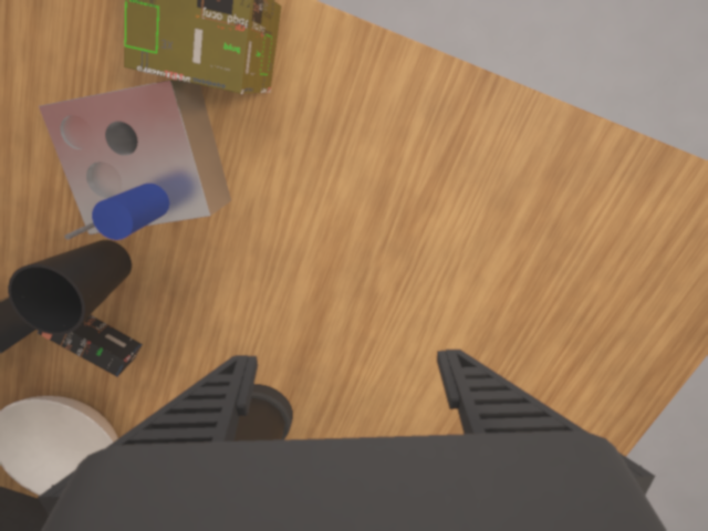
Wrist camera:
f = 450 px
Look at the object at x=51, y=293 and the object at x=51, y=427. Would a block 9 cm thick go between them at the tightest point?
yes
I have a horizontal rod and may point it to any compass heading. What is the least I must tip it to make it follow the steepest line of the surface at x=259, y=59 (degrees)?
90
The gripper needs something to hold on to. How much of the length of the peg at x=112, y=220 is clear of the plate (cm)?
7
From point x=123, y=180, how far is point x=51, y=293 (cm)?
16
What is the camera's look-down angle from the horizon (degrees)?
68
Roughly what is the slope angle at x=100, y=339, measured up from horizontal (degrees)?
90
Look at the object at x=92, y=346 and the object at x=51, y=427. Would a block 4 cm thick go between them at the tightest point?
yes
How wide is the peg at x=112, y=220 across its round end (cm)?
3
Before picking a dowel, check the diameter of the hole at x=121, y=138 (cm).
3
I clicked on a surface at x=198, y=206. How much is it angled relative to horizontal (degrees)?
0
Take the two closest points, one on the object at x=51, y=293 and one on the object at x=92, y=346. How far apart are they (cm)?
5
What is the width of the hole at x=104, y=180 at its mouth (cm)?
3
